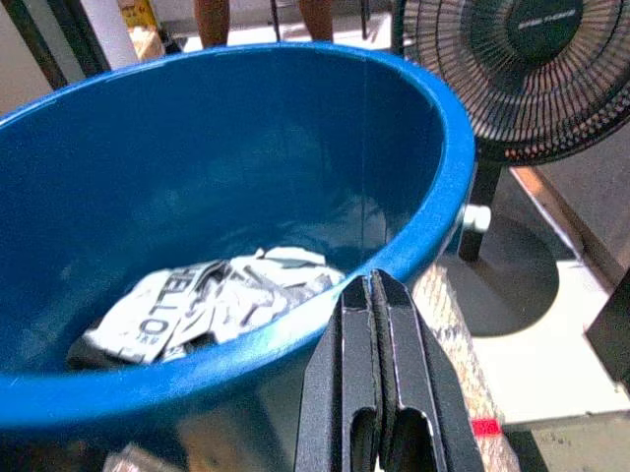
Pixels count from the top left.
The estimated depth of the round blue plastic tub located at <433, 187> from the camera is 16.7 cm.
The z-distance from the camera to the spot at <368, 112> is 29.9 cm.
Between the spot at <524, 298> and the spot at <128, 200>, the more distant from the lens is the spot at <524, 298>.
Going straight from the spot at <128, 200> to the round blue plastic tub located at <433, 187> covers 28.2 cm.
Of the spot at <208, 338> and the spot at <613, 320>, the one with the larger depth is the spot at <613, 320>.
